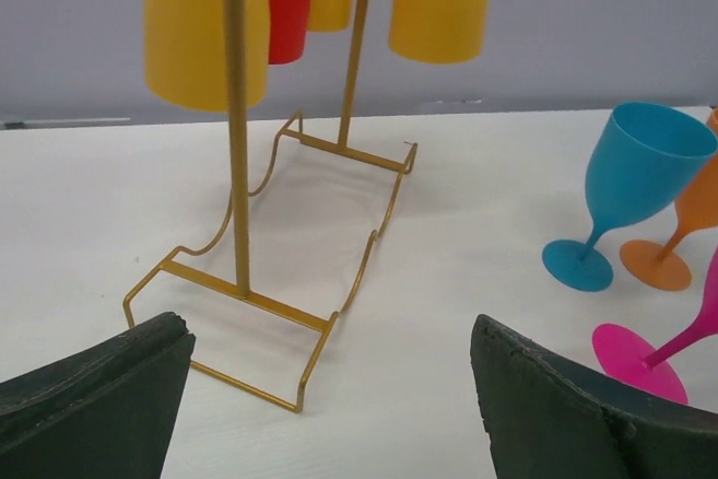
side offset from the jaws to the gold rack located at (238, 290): 78mm to the left
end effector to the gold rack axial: 137mm
